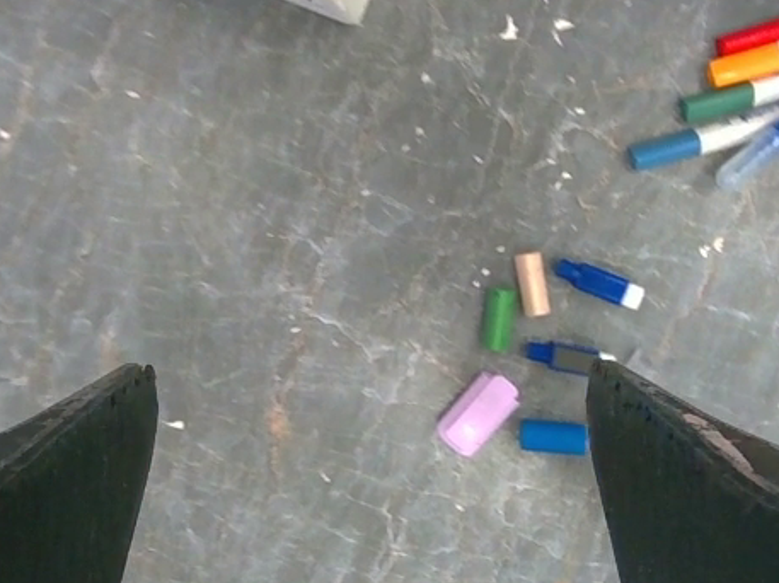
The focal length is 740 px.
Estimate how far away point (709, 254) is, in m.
0.350
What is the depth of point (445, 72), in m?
0.363
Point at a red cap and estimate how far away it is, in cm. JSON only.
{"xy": [774, 29], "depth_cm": 32.9}
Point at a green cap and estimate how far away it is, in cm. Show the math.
Pixel: (704, 106)
Opposite edges: (680, 112), (753, 95)
Size in the image = sqrt((753 - 680)**2 + (112 - 95)**2) = 75 px
True size ~ 3.3 cm
Distance = focal length * true size / size in the image = 740 * 3.3 / 75 = 32.6 cm
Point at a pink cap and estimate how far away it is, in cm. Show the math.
Pixel: (479, 413)
Opposite edges: (449, 445), (507, 381)
Size in the image = sqrt((507 - 449)**2 + (445 - 381)**2) = 86 px
True size ~ 4.2 cm
Distance = focal length * true size / size in the image = 740 * 4.2 / 86 = 36.1 cm
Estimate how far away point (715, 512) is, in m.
0.091
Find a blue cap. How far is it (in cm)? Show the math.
Pixel: (670, 149)
Opposite edges: (629, 160), (699, 140)
Size in the image = sqrt((699 - 629)**2 + (160 - 140)**2) = 73 px
True size ~ 3.3 cm
Distance = focal length * true size / size in the image = 740 * 3.3 / 73 = 33.5 cm
